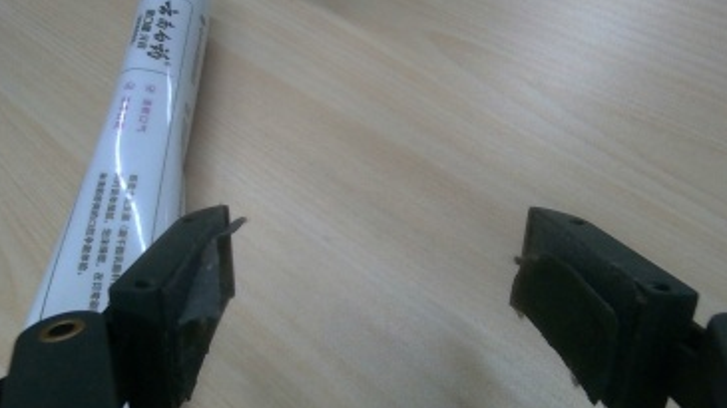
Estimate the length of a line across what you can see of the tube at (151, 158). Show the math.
Real size ≈ 2.8 cm
Opposite edges: (98, 140), (181, 169)
Size in pixels = √((181 − 98)² + (169 − 140)²) = 88 px
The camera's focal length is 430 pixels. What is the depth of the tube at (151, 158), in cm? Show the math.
Depth = focal length × real size / size in pixels = 430 × 2.8 / 88 = 13.7 cm
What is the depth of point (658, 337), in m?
0.064
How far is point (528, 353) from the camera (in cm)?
12.9
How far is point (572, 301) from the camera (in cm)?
7.6
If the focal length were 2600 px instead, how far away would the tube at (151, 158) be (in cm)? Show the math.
Depth = focal length × real size / size in pixels = 2600 × 2.8 / 88 = 82.7 cm
